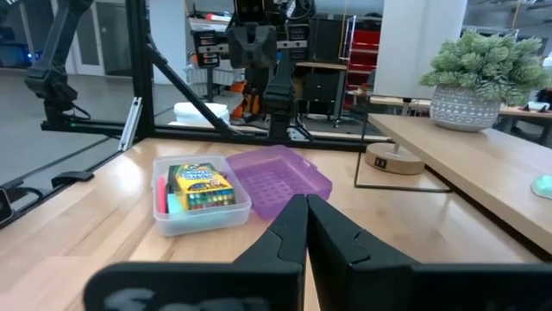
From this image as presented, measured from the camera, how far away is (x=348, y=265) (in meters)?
0.058

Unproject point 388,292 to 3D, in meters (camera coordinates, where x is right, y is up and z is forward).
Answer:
(0.017, -0.021, 0.042)

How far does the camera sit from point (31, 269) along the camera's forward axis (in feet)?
0.967

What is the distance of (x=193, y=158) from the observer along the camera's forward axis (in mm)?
540

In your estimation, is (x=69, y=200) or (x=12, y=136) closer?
(x=69, y=200)

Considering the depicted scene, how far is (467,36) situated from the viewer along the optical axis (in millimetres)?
386

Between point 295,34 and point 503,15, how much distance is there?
5.614m

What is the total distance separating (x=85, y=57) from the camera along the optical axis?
4365 millimetres

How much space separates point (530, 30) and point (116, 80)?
685.3 centimetres

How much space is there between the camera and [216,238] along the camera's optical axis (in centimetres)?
36.8

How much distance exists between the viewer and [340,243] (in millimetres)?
67

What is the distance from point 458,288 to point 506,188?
0.254 metres

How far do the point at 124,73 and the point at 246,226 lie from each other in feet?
16.744

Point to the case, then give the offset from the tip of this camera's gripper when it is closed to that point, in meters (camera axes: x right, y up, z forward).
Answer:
[200,218], offset (-0.111, -0.063, 0.254)

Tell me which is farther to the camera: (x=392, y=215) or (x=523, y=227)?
(x=392, y=215)

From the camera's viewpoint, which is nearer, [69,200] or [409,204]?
[69,200]

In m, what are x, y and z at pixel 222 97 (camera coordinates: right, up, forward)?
(-0.584, 0.625, 2.930)

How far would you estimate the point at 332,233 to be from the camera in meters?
0.072
